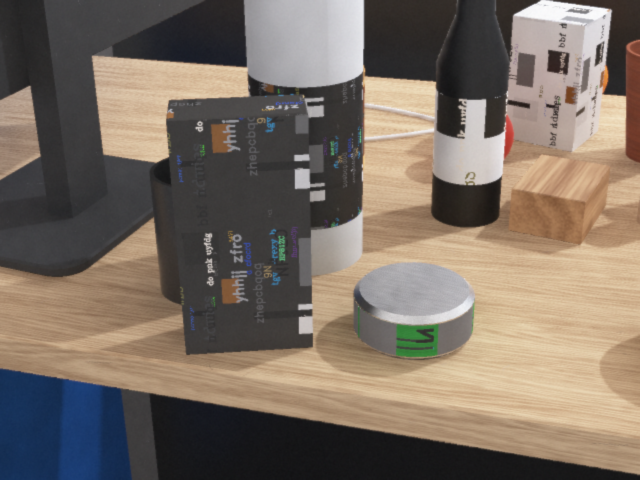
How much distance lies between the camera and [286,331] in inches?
28.27

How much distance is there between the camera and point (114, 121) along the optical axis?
3.745 ft

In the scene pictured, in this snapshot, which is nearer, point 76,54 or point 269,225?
point 269,225

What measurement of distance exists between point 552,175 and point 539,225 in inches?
1.99

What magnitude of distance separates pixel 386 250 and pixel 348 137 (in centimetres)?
11.8

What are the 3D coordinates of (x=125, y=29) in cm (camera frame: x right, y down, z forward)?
(-18.2, -19.7, 97.4)

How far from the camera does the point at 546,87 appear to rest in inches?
40.56

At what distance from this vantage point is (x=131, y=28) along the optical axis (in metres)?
0.98

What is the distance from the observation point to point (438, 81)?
2.811ft

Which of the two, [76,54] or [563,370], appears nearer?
[563,370]

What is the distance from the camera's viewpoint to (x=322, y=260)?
816 millimetres

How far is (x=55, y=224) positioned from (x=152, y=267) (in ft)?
0.36

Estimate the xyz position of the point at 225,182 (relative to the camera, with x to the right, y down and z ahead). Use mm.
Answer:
(-60, -37, 664)

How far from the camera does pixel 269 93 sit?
76.1 centimetres

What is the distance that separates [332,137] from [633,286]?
0.26 meters

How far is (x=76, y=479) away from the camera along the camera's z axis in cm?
151.5

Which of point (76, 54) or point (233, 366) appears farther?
point (76, 54)
